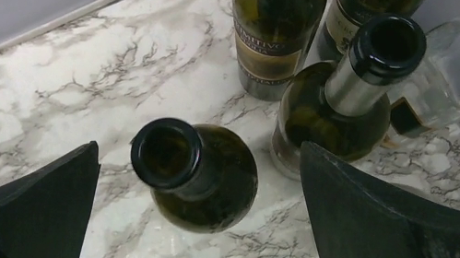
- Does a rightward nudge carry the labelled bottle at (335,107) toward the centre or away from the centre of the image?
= away from the centre
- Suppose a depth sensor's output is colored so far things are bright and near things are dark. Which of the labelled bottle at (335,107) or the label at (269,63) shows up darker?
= the labelled bottle
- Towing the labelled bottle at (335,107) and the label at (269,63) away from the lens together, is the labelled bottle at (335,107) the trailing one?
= yes
